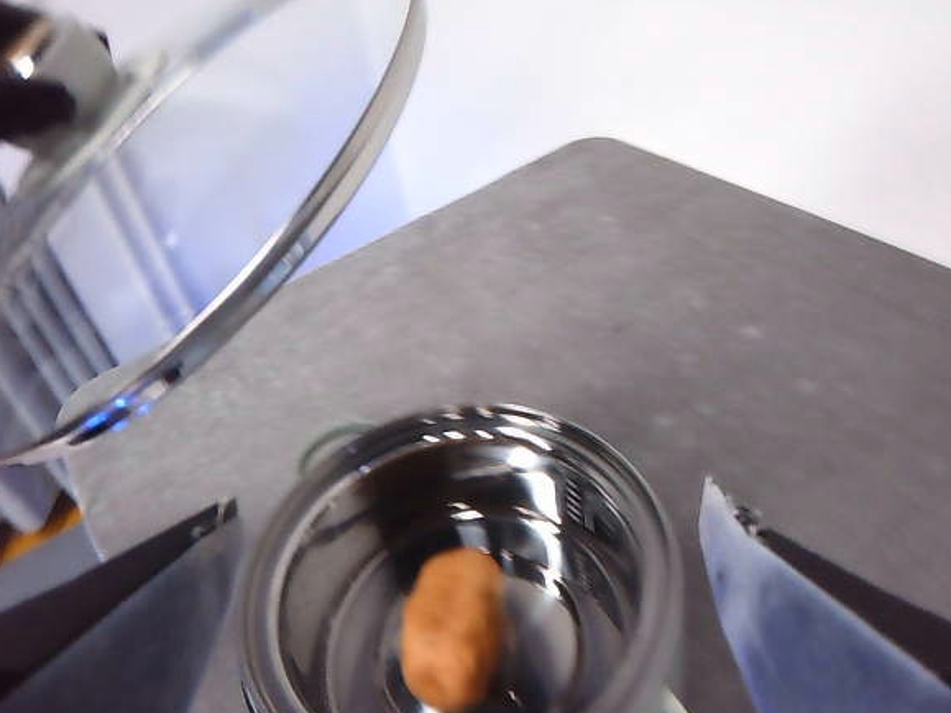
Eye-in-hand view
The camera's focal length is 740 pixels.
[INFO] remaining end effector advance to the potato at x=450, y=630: 8.5 inches
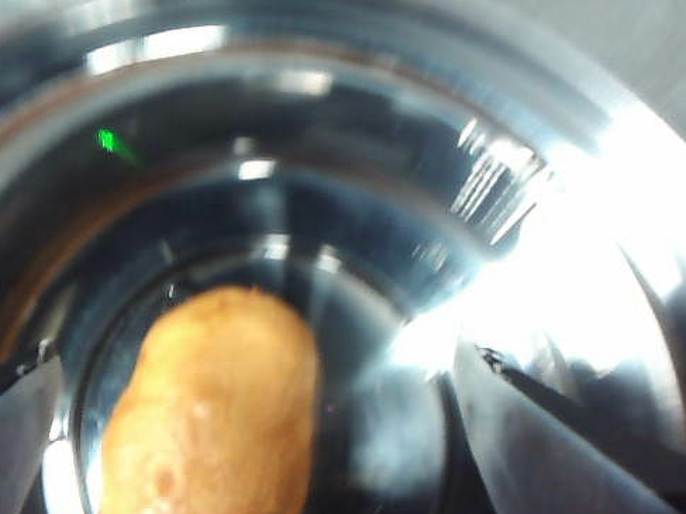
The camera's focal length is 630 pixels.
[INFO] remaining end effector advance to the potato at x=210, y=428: 0.6 inches
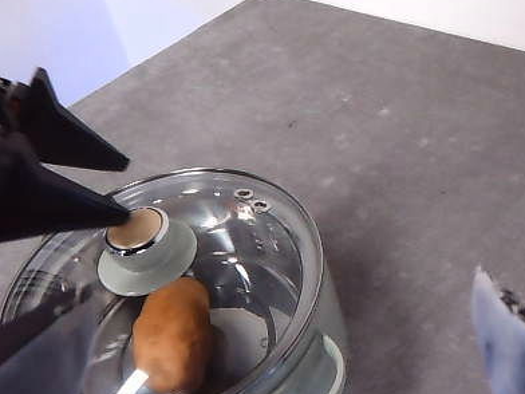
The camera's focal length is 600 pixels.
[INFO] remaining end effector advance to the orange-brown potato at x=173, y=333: 10.2 inches
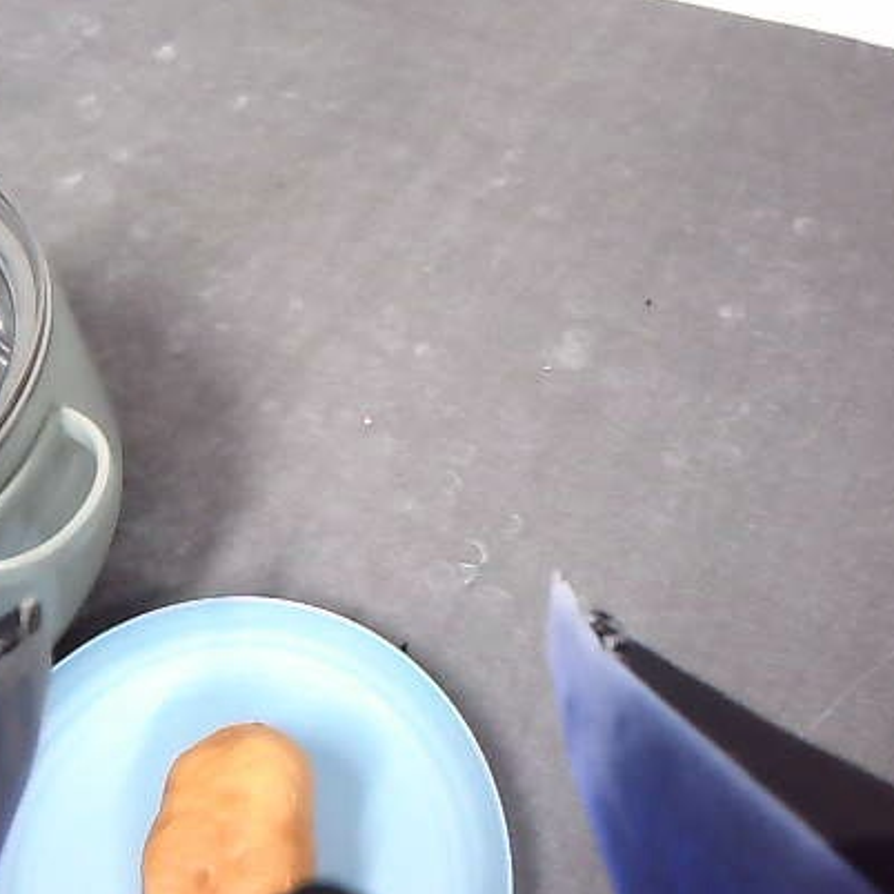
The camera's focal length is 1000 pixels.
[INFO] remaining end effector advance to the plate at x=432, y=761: 7.7 inches
